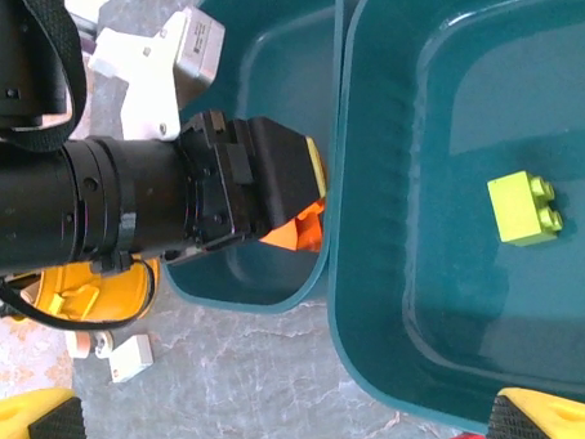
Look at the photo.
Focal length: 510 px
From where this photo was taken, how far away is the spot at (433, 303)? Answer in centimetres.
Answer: 30.5 cm
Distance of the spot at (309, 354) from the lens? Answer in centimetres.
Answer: 36.5 cm
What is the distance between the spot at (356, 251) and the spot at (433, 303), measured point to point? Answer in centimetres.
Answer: 6.0 cm
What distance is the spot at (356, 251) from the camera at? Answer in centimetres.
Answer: 28.9 cm
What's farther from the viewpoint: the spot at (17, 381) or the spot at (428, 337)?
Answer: the spot at (17, 381)
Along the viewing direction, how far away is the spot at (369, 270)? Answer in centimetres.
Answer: 29.6 cm
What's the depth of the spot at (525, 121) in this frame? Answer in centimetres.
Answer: 28.3 cm
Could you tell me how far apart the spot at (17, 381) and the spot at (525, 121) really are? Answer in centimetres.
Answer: 63.3 cm
